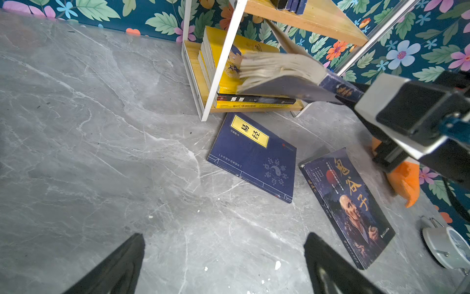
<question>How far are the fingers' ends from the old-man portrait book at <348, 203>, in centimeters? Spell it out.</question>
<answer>forty centimetres</answer>
